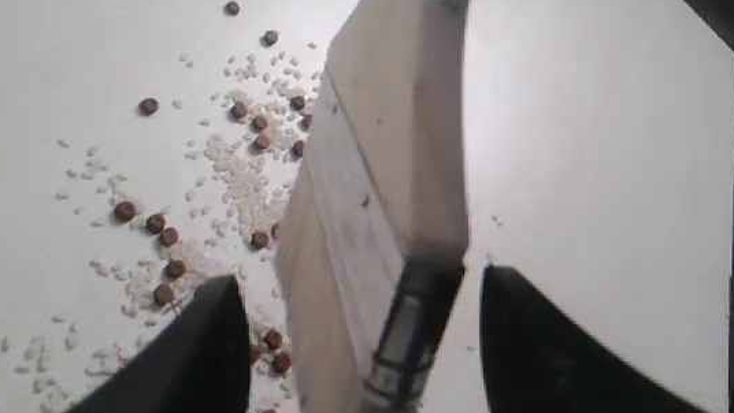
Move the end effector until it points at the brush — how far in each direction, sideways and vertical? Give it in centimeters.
right: 0.2cm, then up: 1.7cm
